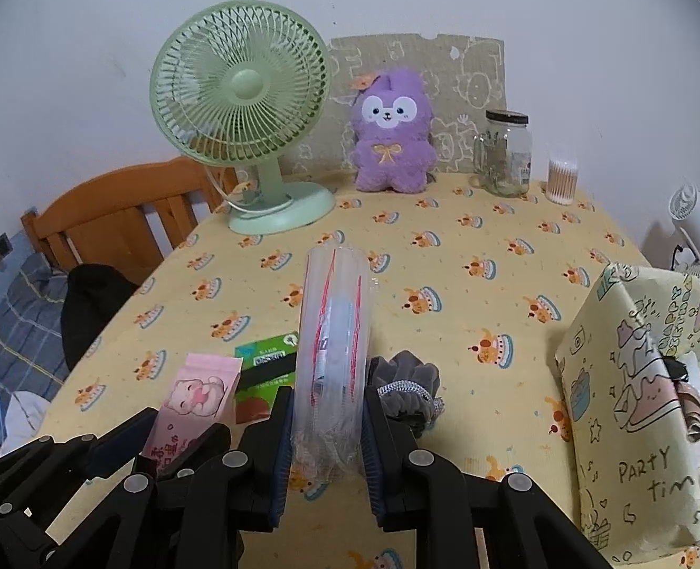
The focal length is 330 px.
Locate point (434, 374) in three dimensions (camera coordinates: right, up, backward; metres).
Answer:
(0.054, -0.056, -0.197)

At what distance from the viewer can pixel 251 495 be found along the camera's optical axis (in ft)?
0.21

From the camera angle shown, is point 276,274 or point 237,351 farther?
point 276,274

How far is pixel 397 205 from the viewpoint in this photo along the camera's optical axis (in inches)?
18.59

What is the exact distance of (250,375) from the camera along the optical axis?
210 millimetres

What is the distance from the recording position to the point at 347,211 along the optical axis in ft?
1.55

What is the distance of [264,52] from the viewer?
0.934 feet

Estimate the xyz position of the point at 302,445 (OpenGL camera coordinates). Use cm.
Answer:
(-1.5, -5.1, -9.4)

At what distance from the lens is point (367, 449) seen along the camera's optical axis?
3.37 inches

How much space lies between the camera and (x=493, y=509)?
2.37 inches

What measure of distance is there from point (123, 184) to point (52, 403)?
0.62 metres

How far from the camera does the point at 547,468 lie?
0.491 feet

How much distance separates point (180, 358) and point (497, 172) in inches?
19.93

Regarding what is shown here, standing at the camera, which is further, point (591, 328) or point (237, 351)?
point (237, 351)

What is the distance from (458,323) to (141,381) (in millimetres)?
284

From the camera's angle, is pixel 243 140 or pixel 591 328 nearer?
pixel 591 328

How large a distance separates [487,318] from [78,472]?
300 mm

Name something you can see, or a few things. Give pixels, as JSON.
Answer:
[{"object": "clear zip bag", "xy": [335, 353]}, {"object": "yellow patterned fabric bin", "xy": [645, 400]}]
